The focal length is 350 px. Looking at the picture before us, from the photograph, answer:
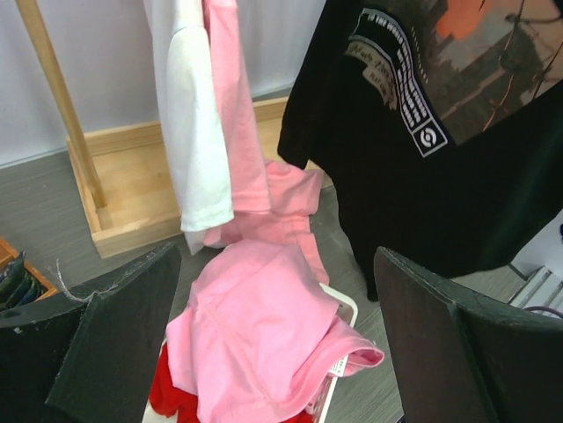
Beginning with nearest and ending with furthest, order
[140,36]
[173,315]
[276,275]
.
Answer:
1. [276,275]
2. [173,315]
3. [140,36]

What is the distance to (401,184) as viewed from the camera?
43.2cm

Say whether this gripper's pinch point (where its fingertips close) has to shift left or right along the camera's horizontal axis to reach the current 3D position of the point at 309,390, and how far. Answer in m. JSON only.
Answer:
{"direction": "right", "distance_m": 0.031}

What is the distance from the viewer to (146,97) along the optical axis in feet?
2.291

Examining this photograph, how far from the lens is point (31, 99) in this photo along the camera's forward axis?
1.884 ft

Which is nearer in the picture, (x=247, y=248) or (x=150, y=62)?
(x=247, y=248)

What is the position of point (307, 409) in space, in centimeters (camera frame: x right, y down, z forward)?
(3.0, 23.1, 40.5)

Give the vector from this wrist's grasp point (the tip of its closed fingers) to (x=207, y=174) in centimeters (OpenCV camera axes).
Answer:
(-5.3, -4.5, 10.4)

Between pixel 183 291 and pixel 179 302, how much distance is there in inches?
0.76

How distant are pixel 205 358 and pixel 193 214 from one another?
0.500 ft

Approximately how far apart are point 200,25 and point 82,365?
220 millimetres

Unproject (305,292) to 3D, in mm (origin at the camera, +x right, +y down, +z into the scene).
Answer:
(28, 93, 408)

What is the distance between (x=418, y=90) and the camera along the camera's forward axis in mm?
369

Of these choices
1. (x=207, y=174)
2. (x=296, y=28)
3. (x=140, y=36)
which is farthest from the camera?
(x=296, y=28)

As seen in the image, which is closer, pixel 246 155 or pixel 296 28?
pixel 246 155

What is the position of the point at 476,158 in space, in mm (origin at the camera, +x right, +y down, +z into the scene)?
(196, -55, 344)

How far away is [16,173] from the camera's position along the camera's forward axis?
1.982 feet

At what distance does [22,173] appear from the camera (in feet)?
1.990

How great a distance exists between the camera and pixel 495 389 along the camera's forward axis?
0.220ft

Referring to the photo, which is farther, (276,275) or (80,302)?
(276,275)

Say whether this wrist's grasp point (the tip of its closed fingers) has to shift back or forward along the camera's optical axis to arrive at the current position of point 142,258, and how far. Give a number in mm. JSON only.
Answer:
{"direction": "back", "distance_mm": 29}

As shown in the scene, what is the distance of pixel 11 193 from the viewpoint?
22.79 inches

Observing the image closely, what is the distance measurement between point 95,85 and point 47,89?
7.7 cm

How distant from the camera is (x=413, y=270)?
0.111 meters

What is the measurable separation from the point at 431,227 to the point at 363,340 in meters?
0.157

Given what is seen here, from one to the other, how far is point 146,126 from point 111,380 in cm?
64.8

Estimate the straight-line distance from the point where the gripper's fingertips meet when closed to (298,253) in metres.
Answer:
0.310
